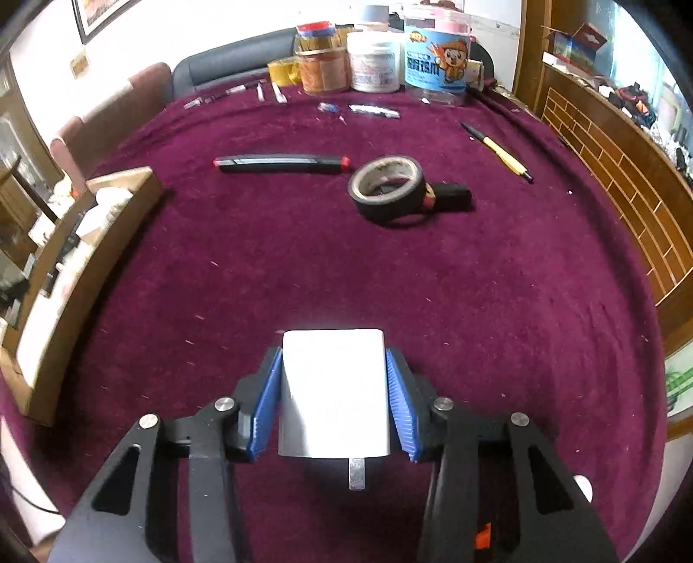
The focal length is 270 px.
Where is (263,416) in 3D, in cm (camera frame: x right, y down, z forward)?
(-2.2, 4.2, 7.5)

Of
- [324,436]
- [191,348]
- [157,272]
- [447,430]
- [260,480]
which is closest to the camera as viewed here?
[447,430]

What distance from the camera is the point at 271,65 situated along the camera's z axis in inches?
15.92

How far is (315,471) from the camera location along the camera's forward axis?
0.113 m

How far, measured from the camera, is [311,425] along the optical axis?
9.2 cm

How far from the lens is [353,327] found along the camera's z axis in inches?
6.05

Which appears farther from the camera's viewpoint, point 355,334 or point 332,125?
point 332,125

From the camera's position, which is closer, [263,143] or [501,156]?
[501,156]

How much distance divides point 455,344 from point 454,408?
0.255ft

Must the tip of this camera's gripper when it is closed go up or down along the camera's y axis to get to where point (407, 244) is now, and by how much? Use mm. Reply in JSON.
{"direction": "up", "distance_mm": 64}

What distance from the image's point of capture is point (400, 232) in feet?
0.616

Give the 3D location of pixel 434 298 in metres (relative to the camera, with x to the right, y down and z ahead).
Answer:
(0.064, 0.009, 0.158)

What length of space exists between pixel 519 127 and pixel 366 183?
27.0 centimetres

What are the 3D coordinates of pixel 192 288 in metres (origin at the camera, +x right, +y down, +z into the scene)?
(-0.105, 0.003, 0.180)

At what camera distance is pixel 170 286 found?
0.605ft

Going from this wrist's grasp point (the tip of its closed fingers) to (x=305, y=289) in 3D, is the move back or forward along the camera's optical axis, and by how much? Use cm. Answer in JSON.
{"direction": "forward", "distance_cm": 4.1}

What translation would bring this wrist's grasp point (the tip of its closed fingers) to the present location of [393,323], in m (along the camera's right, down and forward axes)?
(0.035, -0.013, 0.023)

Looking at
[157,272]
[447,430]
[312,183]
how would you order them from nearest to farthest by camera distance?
[447,430], [157,272], [312,183]

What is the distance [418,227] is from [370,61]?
31.8cm

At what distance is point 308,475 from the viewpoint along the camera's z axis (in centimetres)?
11.1

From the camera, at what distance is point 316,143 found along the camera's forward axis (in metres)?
0.268

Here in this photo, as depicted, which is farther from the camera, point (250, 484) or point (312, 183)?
point (312, 183)

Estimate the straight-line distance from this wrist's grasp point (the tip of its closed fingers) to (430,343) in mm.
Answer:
57

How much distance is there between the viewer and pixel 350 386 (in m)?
0.098

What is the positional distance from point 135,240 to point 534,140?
489mm

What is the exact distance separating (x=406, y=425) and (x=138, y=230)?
0.978 ft
